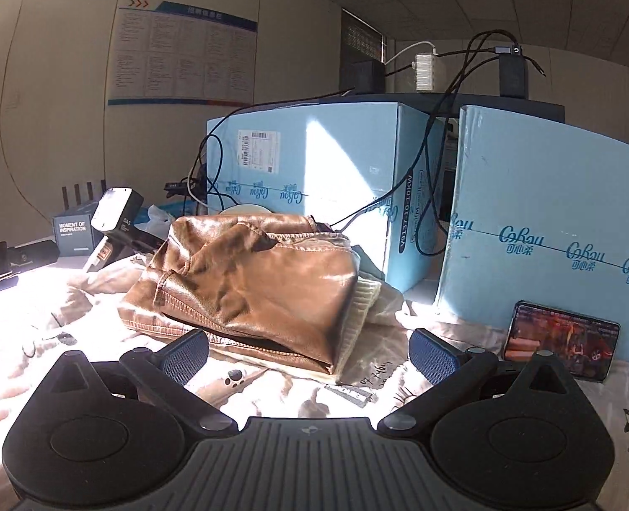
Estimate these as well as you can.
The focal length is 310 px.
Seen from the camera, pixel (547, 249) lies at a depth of 271 mm.
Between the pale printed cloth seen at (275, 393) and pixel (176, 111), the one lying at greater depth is pixel (176, 111).
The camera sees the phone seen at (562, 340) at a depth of 265 mm.
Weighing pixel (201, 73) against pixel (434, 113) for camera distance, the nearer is pixel (434, 113).
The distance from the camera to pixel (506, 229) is 293 mm.
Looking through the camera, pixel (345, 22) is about 2658 mm away.
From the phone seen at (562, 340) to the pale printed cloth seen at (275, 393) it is 320 mm.
